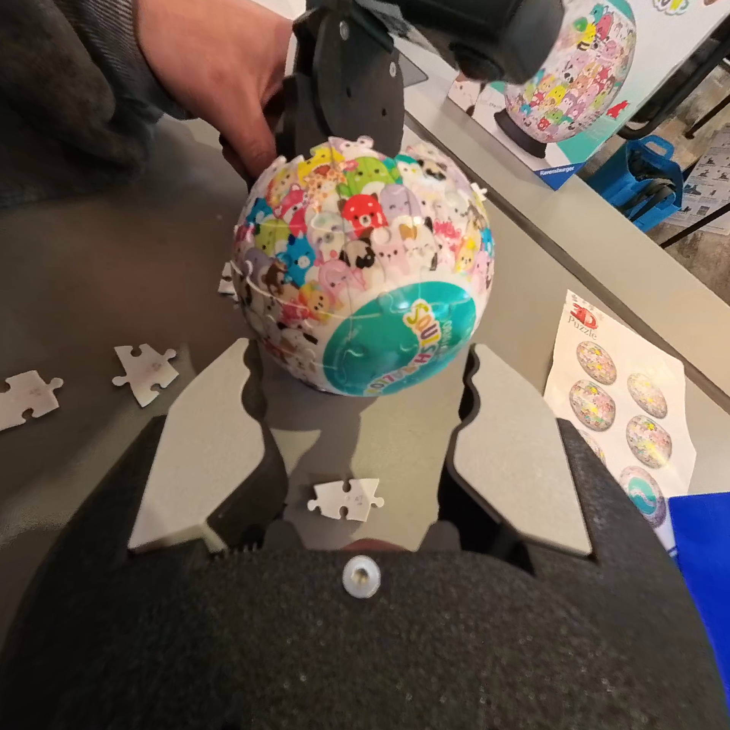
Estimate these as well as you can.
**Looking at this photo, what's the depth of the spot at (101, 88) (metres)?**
0.168 m, roughly.

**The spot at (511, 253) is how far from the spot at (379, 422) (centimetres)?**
About 23.7 cm, straight-line.

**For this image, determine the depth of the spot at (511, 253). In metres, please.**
The spot at (511, 253) sits about 0.319 m away.

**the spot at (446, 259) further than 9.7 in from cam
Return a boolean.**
False

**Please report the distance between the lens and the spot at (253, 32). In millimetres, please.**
157 mm, roughly.

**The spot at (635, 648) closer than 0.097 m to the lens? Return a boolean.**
True

